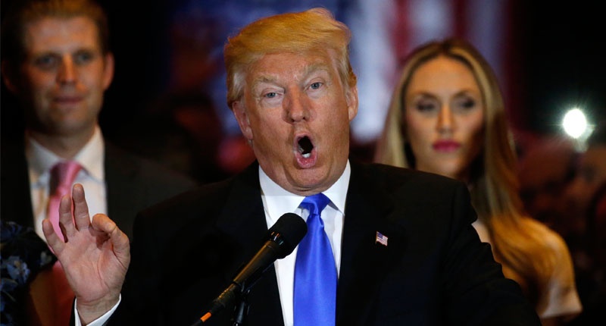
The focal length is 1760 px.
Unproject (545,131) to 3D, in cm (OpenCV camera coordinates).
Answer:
(109, -14, 787)

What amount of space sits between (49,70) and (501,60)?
6.76 feet

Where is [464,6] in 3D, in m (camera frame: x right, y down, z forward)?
(0.74, -0.71, 8.02)

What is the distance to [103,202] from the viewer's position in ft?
24.0

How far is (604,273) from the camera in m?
7.71

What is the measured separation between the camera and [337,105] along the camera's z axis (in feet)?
16.1

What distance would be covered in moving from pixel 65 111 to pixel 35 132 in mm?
214

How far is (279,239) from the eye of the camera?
150 inches

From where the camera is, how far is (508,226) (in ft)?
23.7

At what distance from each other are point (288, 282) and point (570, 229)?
10.6 ft

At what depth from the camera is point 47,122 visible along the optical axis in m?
7.47

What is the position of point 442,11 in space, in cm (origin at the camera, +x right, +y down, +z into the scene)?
(64, -69, 803)

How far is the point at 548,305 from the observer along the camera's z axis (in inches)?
282

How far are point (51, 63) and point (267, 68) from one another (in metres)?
2.77

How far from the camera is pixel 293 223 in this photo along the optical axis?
387cm

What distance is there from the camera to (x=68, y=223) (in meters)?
4.36

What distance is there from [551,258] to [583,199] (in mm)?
652

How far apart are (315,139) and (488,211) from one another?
2.65 metres

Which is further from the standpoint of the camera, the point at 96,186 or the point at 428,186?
the point at 96,186

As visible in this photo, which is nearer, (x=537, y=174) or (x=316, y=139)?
(x=316, y=139)

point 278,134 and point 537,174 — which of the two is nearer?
point 278,134
